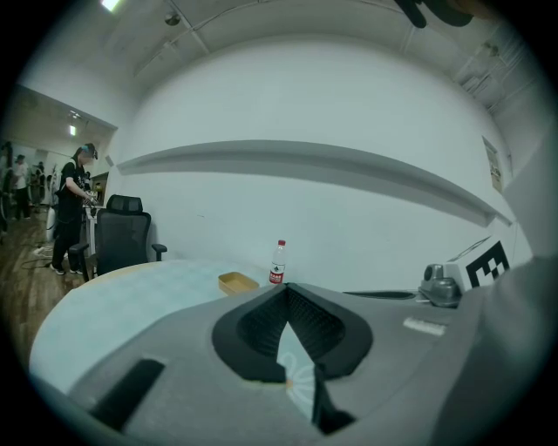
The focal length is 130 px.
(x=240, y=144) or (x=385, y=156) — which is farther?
(x=240, y=144)

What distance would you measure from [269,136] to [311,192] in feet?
1.331

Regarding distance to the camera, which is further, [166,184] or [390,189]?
[166,184]

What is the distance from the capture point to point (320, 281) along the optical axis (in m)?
0.749

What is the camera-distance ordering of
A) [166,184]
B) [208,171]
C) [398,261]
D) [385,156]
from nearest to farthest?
1. [385,156]
2. [398,261]
3. [208,171]
4. [166,184]

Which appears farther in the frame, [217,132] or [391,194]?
[217,132]

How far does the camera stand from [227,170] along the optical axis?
885mm

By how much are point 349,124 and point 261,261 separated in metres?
0.963

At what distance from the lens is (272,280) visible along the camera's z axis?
55.5 centimetres

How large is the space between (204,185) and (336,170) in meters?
0.951

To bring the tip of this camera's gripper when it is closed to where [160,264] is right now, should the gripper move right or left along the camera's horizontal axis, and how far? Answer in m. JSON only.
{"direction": "left", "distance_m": 0.616}

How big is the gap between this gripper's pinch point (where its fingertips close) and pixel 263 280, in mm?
598

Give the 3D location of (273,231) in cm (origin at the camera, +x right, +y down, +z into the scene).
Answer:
(-4.7, 5.8, 81.0)

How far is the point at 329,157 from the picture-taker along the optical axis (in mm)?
721

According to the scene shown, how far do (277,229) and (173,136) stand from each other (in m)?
1.215

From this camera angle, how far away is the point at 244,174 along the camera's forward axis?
2.804 ft

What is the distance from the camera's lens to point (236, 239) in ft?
2.828

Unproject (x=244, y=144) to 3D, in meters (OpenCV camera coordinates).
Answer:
(-0.226, -0.485, 0.733)

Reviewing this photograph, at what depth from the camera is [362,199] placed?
704mm

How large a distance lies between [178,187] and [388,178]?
1629mm

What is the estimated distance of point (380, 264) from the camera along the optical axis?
2.216ft

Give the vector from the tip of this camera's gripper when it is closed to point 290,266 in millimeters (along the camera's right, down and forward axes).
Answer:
(52, 225, 676)

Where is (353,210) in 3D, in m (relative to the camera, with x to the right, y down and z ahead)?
(0.426, -0.068, 0.715)

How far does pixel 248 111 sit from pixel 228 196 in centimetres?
58.4

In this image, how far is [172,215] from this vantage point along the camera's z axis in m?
1.006

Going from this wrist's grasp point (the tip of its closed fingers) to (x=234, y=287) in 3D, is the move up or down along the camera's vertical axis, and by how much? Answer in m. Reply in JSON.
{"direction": "down", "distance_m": 0.230}

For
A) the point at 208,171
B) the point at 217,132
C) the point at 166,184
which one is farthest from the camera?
the point at 166,184
